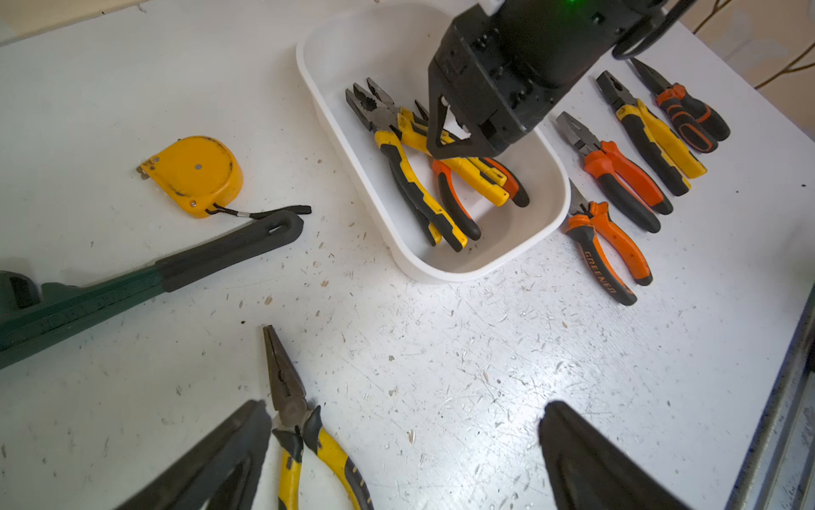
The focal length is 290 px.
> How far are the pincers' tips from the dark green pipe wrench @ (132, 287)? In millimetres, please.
Approx. 227 millimetres
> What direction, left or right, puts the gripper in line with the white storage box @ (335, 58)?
Left
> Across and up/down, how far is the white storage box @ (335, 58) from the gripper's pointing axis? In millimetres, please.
Left: 71 millimetres and up: 122 millimetres
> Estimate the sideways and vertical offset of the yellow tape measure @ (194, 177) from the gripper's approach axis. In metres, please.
Left: 0.170 metres and up: 0.035 metres
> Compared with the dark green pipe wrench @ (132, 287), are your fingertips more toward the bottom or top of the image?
Bottom
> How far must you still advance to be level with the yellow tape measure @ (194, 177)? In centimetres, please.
Approx. 16.6 centimetres
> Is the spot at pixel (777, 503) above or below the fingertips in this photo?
Below
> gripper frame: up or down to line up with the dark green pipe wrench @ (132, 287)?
Down
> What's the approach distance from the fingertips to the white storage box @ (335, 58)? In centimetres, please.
Approx. 27.7 centimetres
